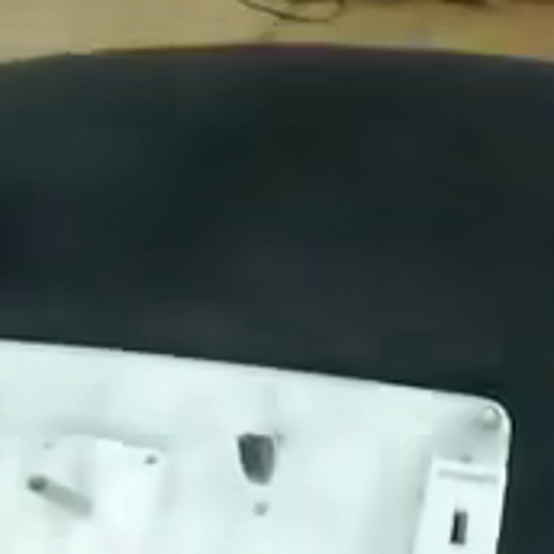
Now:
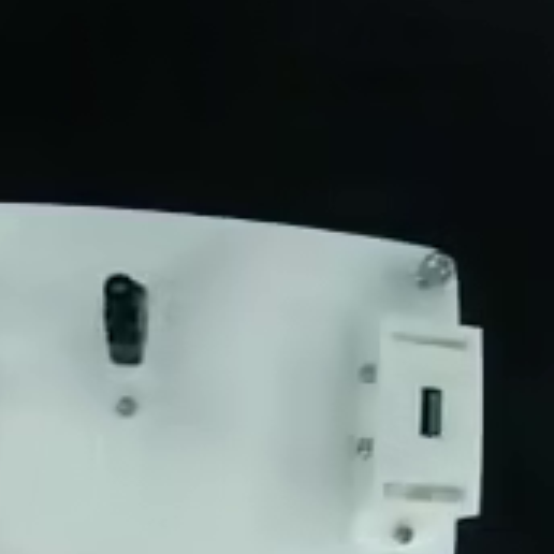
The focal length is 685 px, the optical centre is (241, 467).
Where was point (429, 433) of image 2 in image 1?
[457, 542]
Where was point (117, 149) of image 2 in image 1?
[271, 320]
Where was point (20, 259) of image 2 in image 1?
[199, 401]
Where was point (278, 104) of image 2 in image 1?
[389, 283]
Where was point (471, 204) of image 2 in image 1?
[531, 361]
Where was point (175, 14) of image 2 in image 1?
[317, 203]
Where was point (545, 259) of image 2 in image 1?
out of view
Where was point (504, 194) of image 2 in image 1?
out of view
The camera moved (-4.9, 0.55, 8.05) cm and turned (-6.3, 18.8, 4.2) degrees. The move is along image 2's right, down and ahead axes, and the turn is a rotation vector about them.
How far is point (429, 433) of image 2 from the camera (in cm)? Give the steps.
Match in image 1: (457, 542)
Lens distortion: too large to triangulate
Estimated depth ≈ 16.0 cm
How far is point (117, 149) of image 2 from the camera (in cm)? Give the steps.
Match in image 1: (271, 320)
Lens distortion: too large to triangulate
Estimated depth ≈ 19.5 cm
